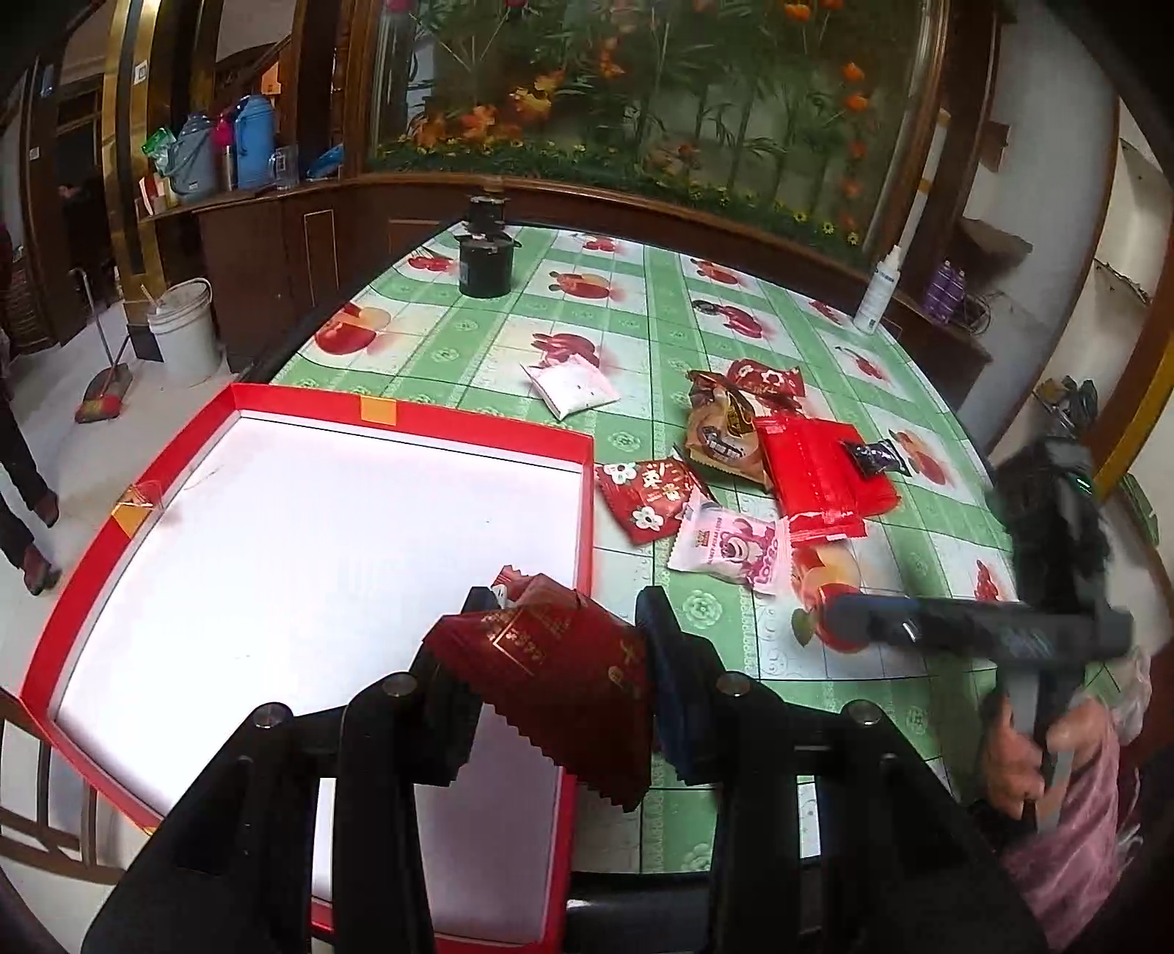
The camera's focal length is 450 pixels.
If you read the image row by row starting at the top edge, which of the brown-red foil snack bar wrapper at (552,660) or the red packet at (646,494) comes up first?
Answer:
the red packet
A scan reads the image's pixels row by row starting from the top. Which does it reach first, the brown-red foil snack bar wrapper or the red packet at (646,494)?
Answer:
the red packet
